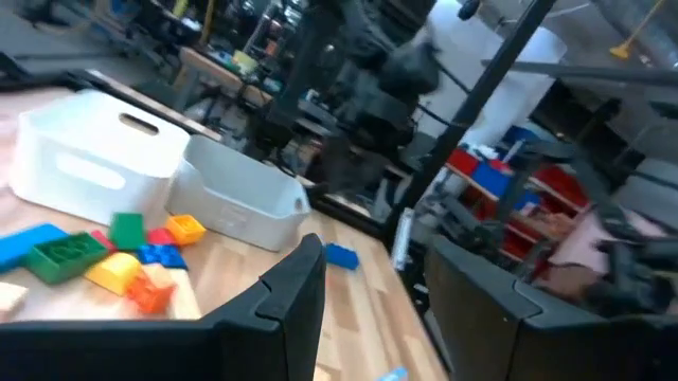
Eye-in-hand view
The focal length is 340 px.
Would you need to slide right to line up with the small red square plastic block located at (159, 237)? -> No.
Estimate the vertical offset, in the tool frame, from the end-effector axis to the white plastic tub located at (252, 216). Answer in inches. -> Down: 5.7in.
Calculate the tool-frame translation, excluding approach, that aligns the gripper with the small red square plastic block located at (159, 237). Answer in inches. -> Left: 8.7in, down: 4.9in.
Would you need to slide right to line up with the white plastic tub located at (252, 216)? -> No.
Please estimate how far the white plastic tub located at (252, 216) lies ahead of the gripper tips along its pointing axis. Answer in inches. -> 14.0in.
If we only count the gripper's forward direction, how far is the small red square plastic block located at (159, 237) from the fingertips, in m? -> 0.252m.
